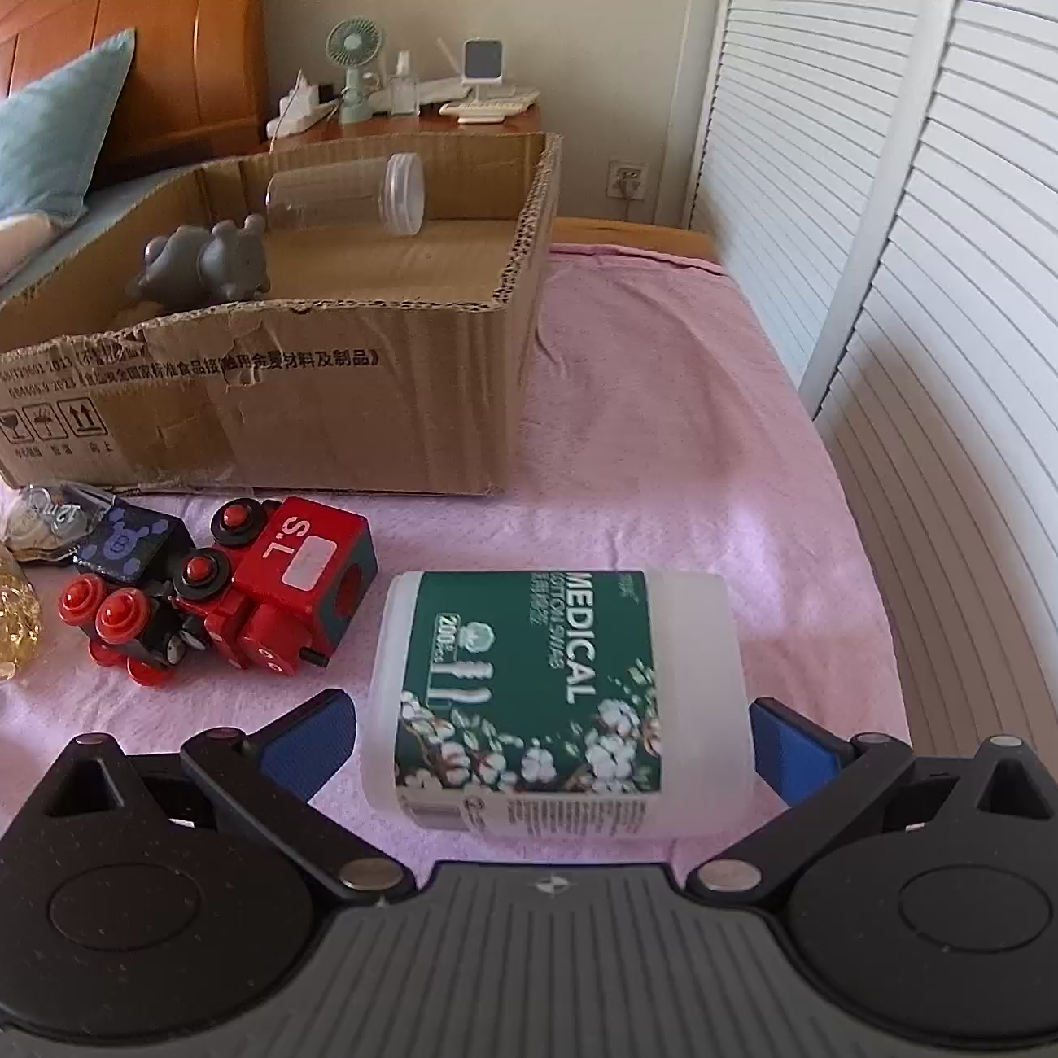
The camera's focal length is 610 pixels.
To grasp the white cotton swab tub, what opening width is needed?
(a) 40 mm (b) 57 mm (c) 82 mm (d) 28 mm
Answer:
c
